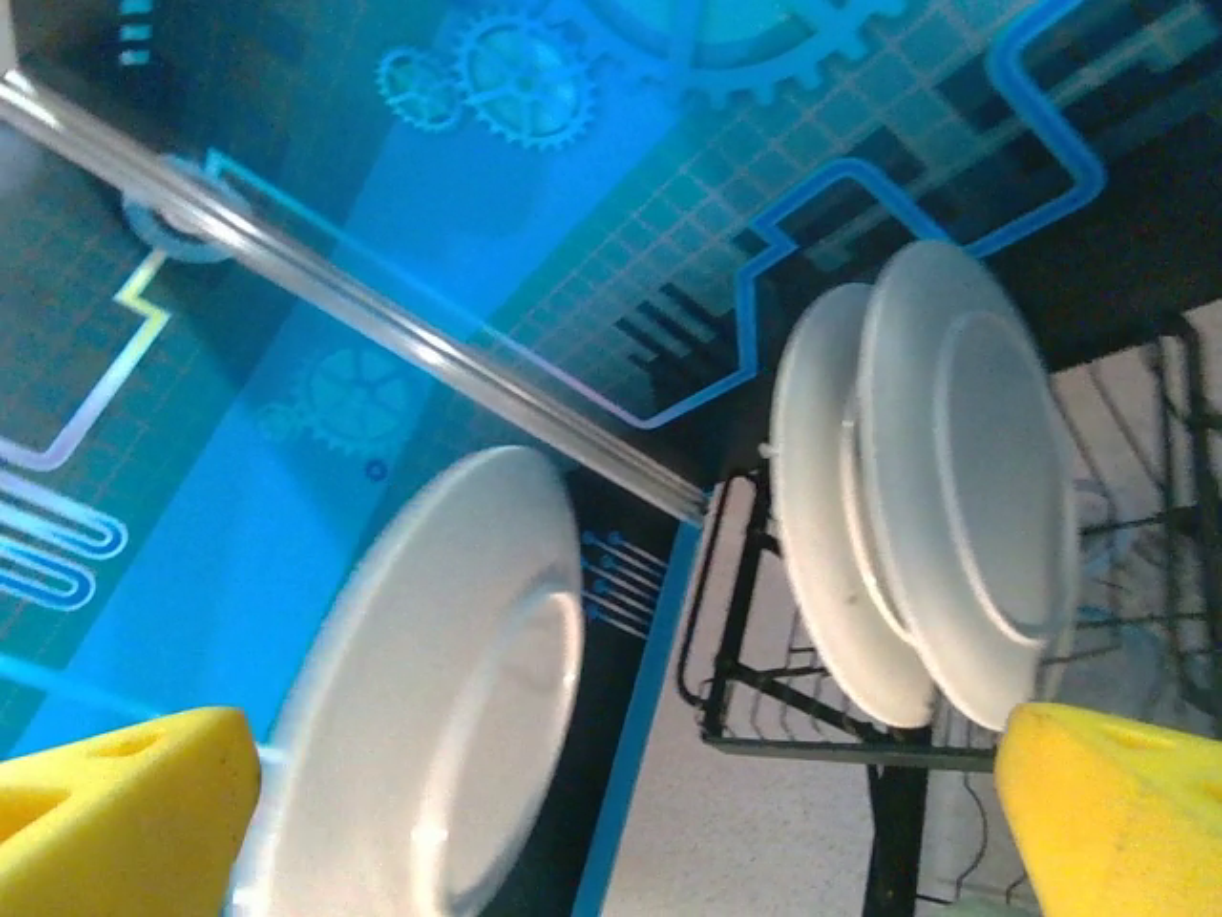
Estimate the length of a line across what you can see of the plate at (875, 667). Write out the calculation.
Real size: about 16.4 cm
Edges: (807, 311), (871, 714)
Size in pixels = sqrt((871 - 807)^2 + (714 - 311)^2) = 408 px
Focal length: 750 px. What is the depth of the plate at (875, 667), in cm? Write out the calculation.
Distance from the camera = focal length * real size / size in pixels = 750 * 16.4 / 408 = 30.1 cm
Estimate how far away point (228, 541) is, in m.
0.788
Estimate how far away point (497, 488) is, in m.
0.226
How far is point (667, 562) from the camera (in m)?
1.094
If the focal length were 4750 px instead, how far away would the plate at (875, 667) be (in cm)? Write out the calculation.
Distance from the camera = focal length * real size / size in pixels = 4750 * 16.4 / 408 = 190.9 cm
